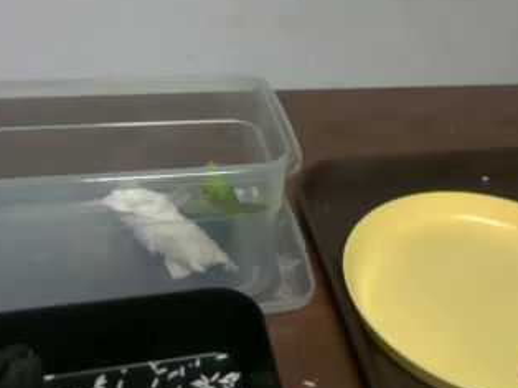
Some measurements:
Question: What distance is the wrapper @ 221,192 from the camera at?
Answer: 28.1 centimetres

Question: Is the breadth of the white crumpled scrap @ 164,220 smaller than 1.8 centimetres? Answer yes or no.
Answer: no

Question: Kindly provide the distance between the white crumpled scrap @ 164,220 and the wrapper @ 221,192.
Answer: 3.4 centimetres

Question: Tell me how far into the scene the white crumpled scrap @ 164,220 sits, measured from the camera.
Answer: 28.3 centimetres

